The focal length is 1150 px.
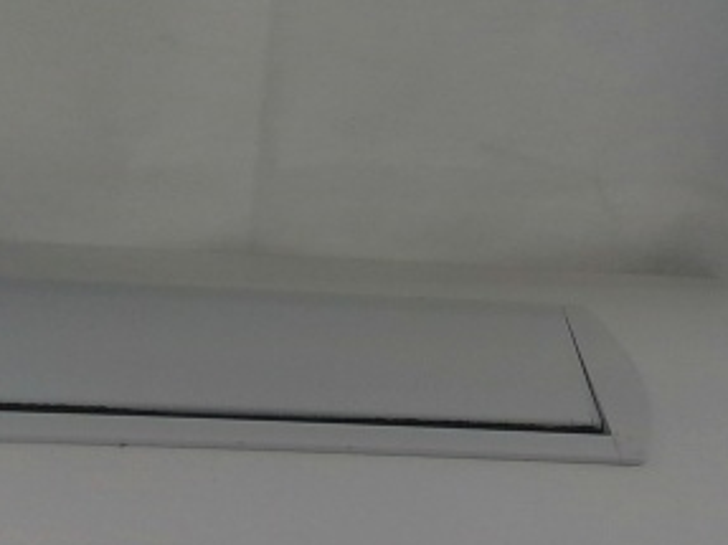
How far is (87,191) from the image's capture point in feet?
1.816

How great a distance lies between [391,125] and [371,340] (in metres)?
0.106

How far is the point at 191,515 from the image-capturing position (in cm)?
39.4

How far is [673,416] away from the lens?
0.472 meters

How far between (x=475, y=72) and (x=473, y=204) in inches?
2.74

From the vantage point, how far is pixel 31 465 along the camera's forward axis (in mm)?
410

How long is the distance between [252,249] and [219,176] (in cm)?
4.3

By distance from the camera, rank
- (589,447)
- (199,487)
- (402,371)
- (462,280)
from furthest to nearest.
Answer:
(462,280) → (402,371) → (589,447) → (199,487)

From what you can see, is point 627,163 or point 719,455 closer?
point 719,455

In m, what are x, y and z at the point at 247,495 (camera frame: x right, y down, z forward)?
(-0.041, 0.079, 0.405)

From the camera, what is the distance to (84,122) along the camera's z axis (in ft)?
1.752

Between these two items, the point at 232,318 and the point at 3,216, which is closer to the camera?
the point at 232,318

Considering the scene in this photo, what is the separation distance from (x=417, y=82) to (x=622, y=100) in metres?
0.097

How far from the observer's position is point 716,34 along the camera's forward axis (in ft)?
1.707

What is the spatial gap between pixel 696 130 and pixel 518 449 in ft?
0.653

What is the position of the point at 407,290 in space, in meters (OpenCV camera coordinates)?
(0.021, 0.009, 0.553)

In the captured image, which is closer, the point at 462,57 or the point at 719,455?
the point at 719,455

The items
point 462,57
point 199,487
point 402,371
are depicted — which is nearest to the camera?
point 199,487

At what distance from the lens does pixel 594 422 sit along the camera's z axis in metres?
0.460

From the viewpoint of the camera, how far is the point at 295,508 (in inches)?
15.78

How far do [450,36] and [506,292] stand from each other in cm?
12.8

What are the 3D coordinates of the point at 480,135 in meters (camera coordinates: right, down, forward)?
(0.055, -0.065, 0.544)

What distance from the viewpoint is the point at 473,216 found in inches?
22.39
